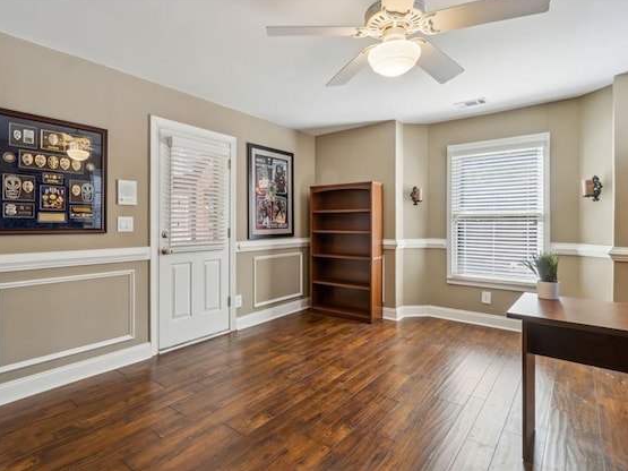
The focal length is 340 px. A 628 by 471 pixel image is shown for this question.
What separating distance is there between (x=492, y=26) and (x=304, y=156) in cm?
298

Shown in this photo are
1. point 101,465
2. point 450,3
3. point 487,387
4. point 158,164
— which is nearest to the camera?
point 101,465

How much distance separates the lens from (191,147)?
344 centimetres

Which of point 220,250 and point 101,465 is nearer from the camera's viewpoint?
point 101,465

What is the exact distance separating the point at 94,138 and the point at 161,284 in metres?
1.40

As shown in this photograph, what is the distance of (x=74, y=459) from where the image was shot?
5.73ft

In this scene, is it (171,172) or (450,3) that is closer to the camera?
(450,3)

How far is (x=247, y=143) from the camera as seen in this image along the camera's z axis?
4.08 metres

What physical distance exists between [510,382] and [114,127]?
3868 mm

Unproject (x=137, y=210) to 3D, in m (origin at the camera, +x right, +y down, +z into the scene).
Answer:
(-1.61, -0.23, 3.02)

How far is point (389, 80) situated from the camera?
3.12m

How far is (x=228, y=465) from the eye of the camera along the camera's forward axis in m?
1.72

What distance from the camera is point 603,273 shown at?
339 centimetres

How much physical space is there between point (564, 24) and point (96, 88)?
3.52 meters

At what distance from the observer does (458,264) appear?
4383 mm

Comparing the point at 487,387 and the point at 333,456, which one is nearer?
the point at 333,456

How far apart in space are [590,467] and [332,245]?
11.5ft

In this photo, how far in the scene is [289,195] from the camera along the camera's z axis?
4697 mm

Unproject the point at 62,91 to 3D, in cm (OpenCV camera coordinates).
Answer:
(-196, -112, 256)

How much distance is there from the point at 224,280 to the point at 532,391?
296 cm

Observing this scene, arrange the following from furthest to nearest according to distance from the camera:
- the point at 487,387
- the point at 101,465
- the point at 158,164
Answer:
the point at 158,164
the point at 487,387
the point at 101,465

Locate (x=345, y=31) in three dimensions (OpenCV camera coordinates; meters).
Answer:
(0.17, -1.12, 1.84)

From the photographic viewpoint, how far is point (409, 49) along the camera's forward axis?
179 cm
